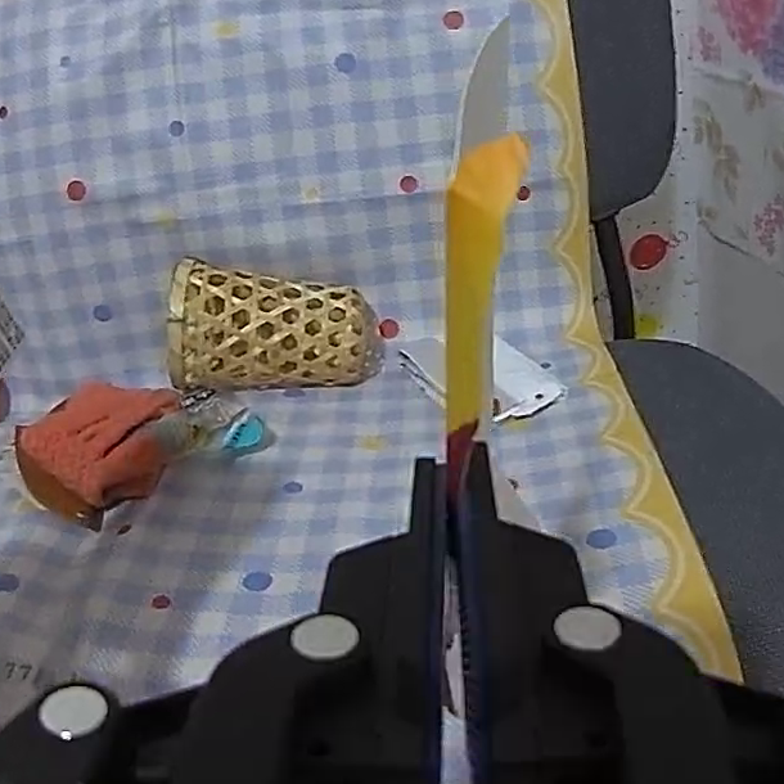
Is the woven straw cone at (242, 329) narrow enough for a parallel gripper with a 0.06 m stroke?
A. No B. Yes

A

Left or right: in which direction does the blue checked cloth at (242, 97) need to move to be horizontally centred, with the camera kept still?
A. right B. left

A

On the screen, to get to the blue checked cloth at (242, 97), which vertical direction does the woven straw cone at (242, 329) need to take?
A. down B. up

B

